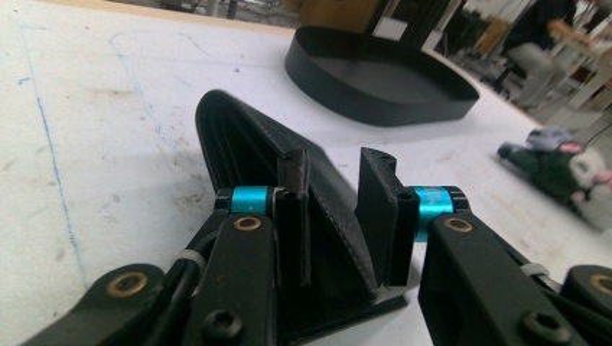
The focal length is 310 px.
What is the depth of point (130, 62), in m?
0.236
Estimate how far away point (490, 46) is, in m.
4.229
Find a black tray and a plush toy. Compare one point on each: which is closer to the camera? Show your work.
Black tray: pixel (370, 75), depth ~ 40.8 cm
Plush toy: pixel (563, 166), depth ~ 31.8 cm
Compare the depths: 31.8 < 40.8
Closer to the camera: plush toy
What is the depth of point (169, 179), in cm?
17.1
